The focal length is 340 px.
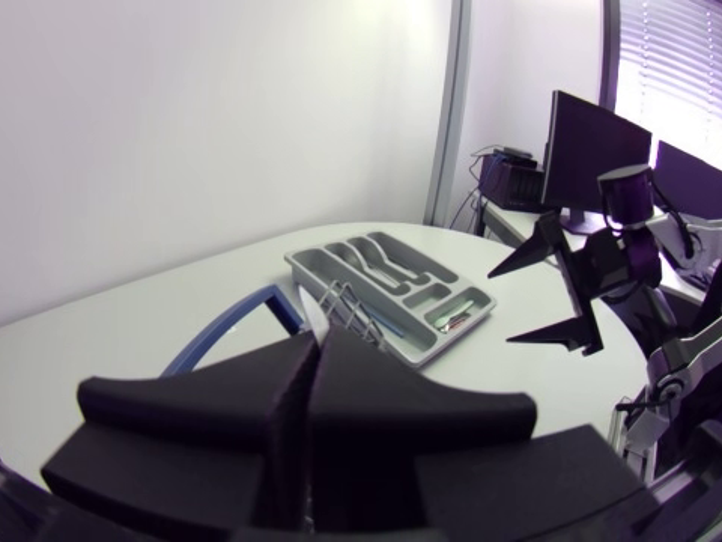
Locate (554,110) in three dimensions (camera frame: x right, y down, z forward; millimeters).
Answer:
(744, -583, 1035)

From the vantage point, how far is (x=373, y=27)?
2.813ft

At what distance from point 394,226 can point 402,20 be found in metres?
0.724

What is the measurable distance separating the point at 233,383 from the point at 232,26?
0.778 meters

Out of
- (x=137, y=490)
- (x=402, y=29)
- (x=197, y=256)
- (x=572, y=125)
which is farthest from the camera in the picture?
(x=572, y=125)

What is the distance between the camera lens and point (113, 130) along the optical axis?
0.472 meters

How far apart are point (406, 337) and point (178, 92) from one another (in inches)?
25.46

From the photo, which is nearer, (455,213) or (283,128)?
(283,128)

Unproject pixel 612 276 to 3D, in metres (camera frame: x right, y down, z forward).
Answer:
(0.235, 0.010, 0.254)

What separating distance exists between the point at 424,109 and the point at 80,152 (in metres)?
1.194

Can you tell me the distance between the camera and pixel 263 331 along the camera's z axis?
555mm

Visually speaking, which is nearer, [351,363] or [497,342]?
[351,363]

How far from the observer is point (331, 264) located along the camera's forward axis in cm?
70.8

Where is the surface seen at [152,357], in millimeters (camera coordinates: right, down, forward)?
(-323, 142, 452)

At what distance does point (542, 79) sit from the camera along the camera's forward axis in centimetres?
160.5

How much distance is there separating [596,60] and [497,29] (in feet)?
2.503

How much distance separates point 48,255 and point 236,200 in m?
0.462

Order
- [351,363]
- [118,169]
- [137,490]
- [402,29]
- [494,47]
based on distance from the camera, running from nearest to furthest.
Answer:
[137,490] → [351,363] → [118,169] → [402,29] → [494,47]

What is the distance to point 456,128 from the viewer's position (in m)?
0.967

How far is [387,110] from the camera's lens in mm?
1064

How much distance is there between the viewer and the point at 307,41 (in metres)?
0.717

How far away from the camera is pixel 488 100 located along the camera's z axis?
1637 mm

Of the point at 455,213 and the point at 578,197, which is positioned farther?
the point at 455,213
